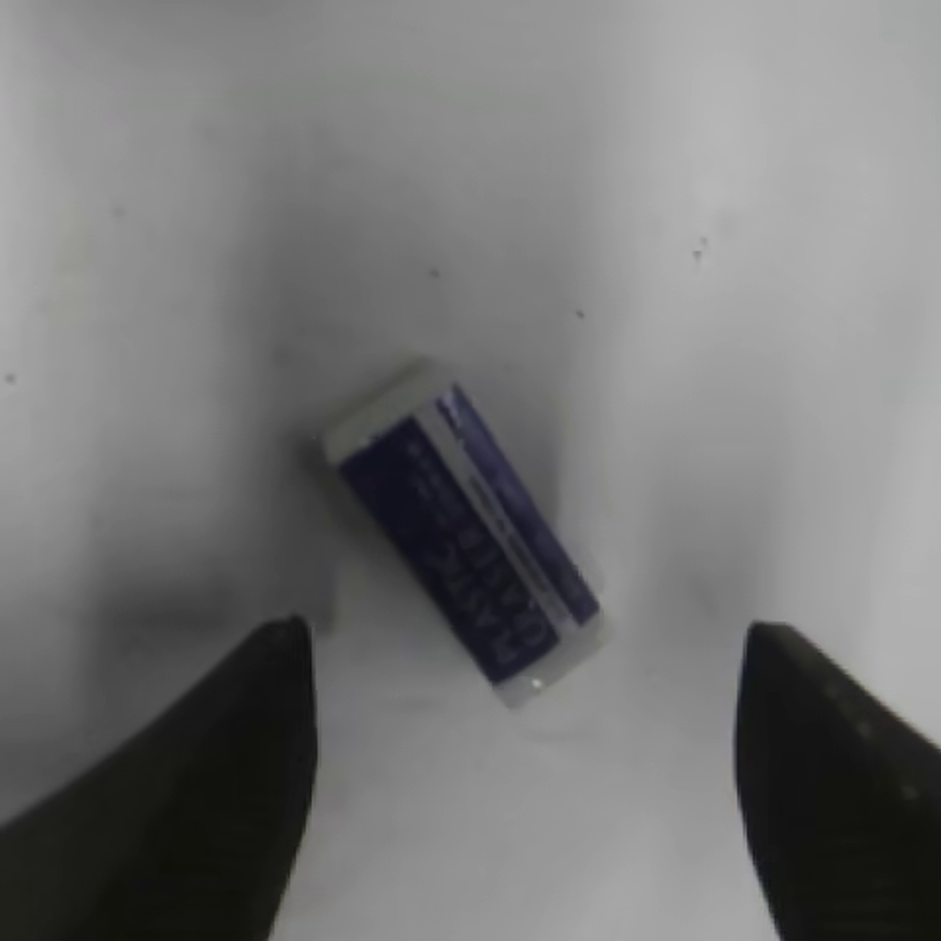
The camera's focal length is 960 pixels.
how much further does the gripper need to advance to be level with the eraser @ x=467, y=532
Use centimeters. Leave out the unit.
2.0
